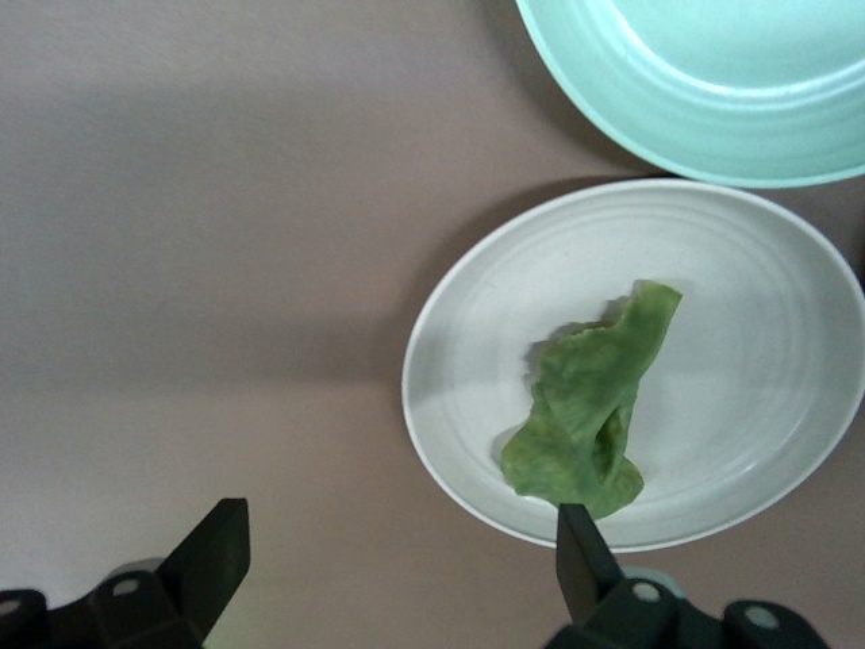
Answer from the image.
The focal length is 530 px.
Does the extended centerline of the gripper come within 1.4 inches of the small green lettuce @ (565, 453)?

no

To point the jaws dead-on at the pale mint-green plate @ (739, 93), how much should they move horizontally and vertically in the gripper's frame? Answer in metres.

right 0.117 metres; up 0.143 metres

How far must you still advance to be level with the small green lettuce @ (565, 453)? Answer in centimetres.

7.3 centimetres

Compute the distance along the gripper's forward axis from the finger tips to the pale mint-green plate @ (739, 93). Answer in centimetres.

3.2 centimetres

